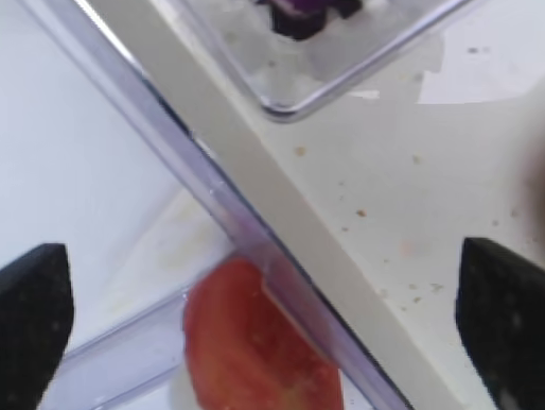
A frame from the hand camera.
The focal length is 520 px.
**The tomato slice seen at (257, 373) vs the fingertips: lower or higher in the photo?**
lower

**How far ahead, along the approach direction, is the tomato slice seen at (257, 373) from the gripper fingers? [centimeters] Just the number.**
2.5

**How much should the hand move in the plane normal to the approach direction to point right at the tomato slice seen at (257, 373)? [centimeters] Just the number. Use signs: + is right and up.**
(-0.2, -5.3)

